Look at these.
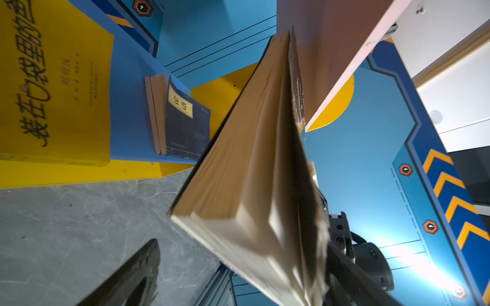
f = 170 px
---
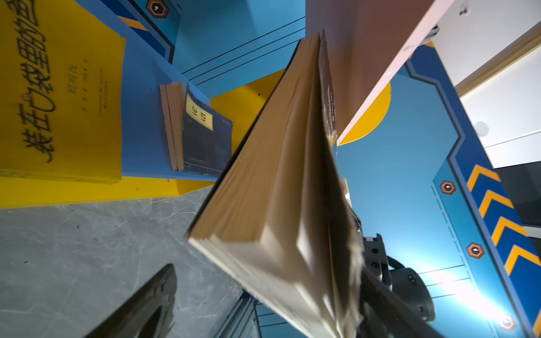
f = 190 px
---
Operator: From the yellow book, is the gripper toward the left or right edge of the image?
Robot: right
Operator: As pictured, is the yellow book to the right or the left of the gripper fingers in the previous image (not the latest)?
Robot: left
